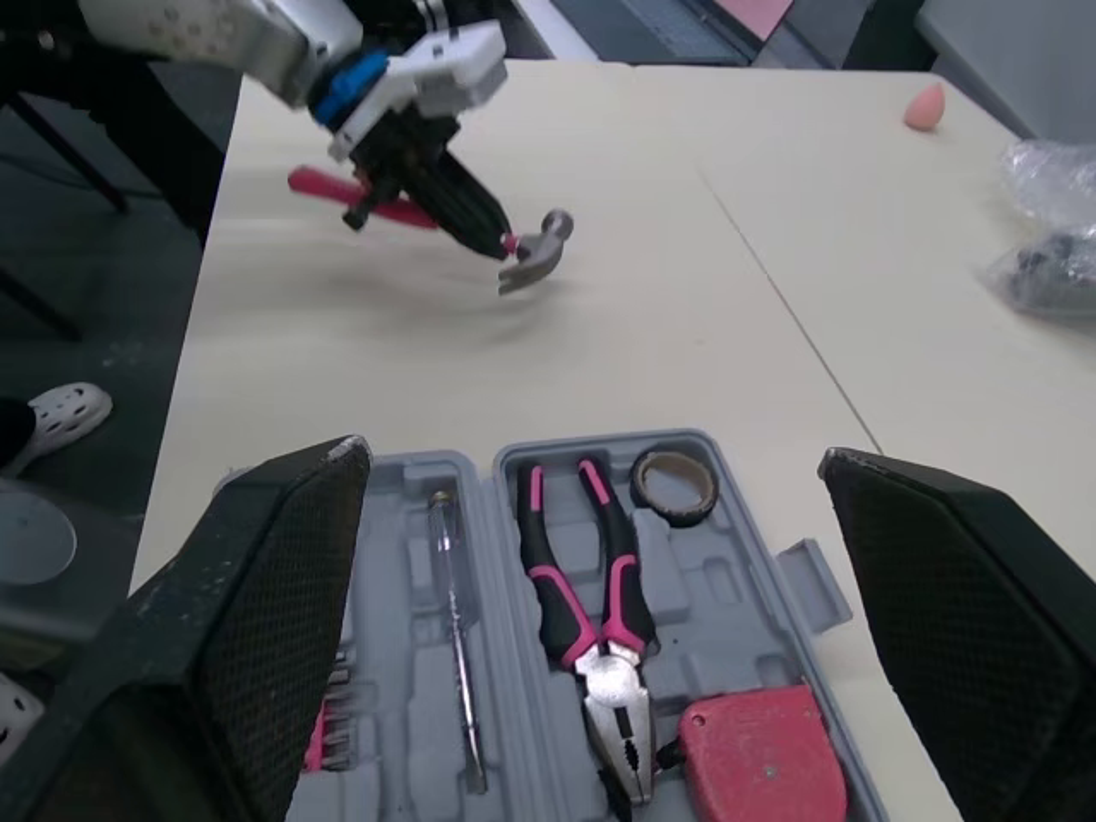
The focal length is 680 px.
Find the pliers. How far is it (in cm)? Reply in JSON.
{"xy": [603, 660], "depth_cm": 27.0}
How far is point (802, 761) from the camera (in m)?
0.249
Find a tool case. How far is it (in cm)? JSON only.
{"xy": [737, 608], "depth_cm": 30.1}
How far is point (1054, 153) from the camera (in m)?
0.527
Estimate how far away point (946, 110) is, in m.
0.721
